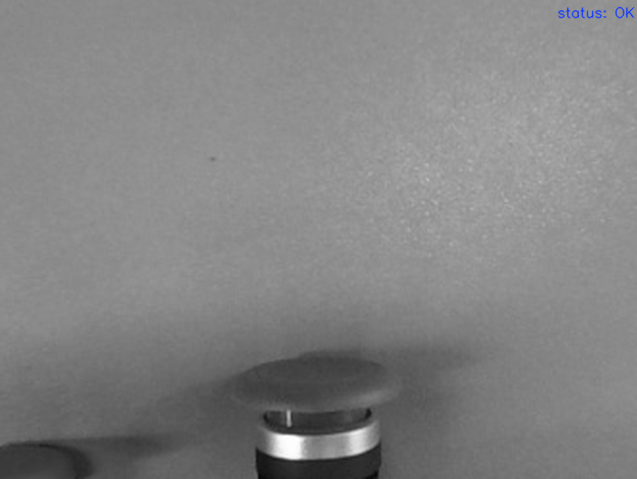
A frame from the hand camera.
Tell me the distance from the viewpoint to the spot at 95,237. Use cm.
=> 20 centimeters or so.
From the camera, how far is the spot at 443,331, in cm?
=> 19 centimeters from the camera.
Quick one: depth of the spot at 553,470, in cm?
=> 19 centimeters from the camera.
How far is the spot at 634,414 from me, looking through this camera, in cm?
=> 19 centimeters or so.
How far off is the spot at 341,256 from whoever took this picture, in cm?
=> Depth: 19 centimeters.
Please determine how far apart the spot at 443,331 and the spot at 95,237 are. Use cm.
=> Roughly 9 centimeters in a straight line.
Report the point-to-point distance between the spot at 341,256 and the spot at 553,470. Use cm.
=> Somewhere around 8 centimeters.
